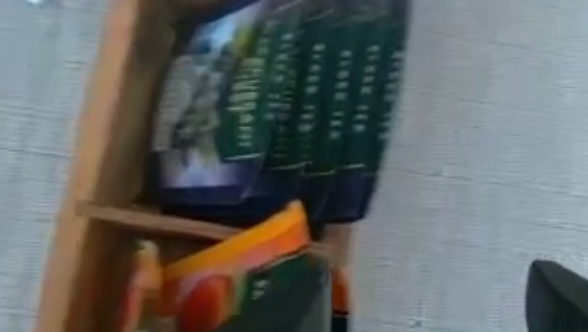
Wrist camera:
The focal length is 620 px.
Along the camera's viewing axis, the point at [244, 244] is 17.0 cm out.
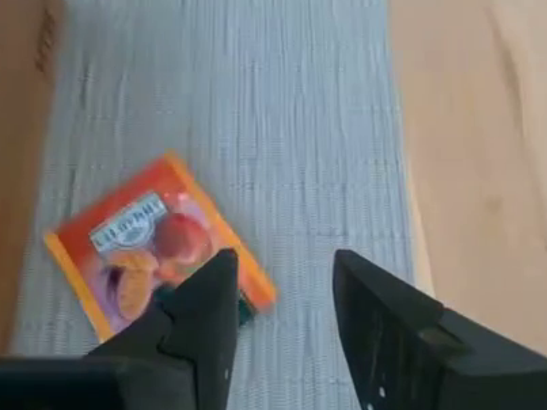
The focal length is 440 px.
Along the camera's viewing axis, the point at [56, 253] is 17.8 cm out.
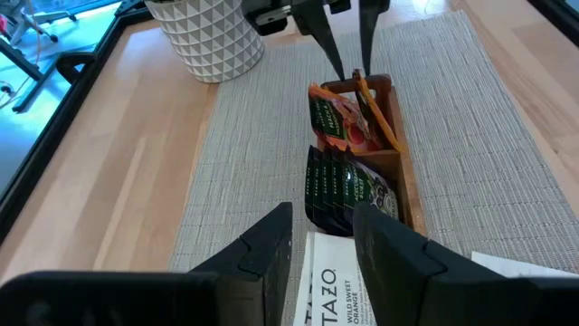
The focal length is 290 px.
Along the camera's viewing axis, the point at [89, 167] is 40.2 cm out.
